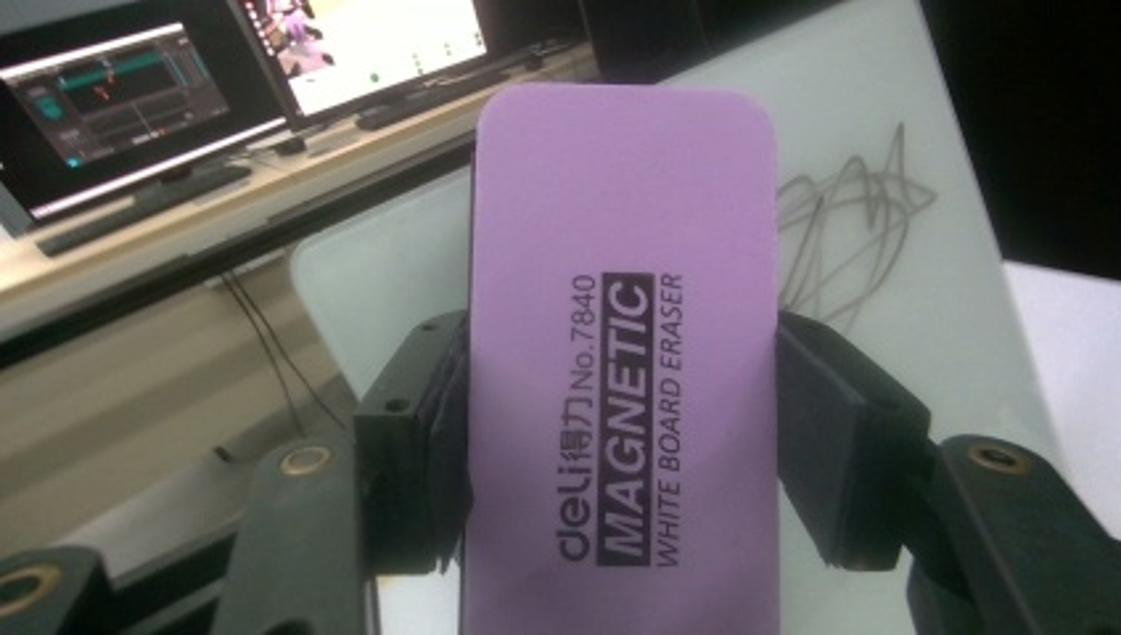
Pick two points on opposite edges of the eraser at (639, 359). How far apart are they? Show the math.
Actual span ~ 4.3 cm
Opposite edges: (471, 359), (773, 359)
Span in pixels = 773 - 471 = 302 px
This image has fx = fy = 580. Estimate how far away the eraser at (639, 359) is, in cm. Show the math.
Distance from the camera = focal length * actual span / span in pixels = 580 * 4.3 / 302 = 8.3 cm
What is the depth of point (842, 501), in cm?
7.1
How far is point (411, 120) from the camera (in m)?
1.565
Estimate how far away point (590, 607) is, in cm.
7.9
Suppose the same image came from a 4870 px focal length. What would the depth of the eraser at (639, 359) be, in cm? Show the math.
Distance from the camera = focal length * actual span / span in pixels = 4870 * 4.3 / 302 = 69.3 cm
